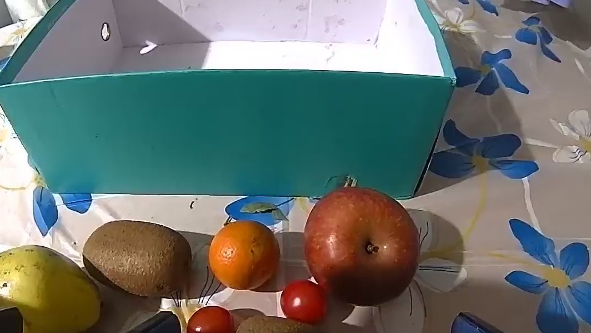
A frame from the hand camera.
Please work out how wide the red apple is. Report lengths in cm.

6.3 cm

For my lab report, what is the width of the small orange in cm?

4.1 cm

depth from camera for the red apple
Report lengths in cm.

21.8 cm

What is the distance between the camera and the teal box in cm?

20.1 cm

